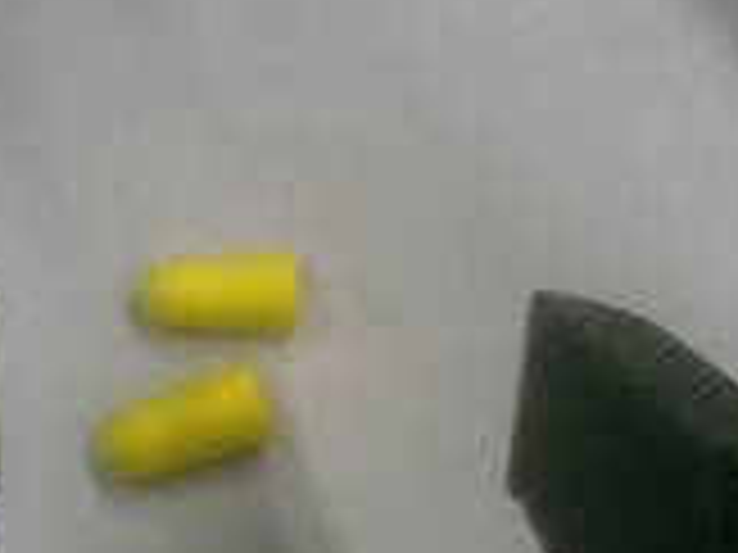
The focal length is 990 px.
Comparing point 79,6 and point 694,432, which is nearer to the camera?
point 694,432

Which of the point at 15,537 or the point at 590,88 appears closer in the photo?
the point at 15,537

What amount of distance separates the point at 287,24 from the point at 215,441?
8.5 centimetres

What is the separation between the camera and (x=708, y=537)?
76 millimetres

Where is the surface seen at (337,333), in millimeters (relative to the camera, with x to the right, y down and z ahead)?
(-6, 9, 158)

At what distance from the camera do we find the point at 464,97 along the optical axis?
0.605ft

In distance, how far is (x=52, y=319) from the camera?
149 mm

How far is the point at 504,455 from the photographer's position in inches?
6.11

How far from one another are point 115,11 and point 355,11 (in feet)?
0.147

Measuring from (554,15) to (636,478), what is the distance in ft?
0.427

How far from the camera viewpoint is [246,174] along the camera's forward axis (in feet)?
0.551

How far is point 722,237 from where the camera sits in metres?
0.182

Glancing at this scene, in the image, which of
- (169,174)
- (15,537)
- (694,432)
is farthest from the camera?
(169,174)

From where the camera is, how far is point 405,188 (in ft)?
0.568

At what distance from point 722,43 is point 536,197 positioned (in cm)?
5.4

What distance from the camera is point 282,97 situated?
177mm

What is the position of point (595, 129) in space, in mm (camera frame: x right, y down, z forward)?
(39, -26, 187)

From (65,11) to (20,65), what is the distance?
0.049 ft

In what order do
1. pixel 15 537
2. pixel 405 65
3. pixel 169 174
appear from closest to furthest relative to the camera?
pixel 15 537 → pixel 169 174 → pixel 405 65

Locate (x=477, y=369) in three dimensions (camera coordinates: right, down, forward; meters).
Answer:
(0.016, 0.015, 0.161)

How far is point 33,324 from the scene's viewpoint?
0.148m

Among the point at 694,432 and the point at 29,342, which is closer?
the point at 694,432

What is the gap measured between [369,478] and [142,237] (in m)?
0.052
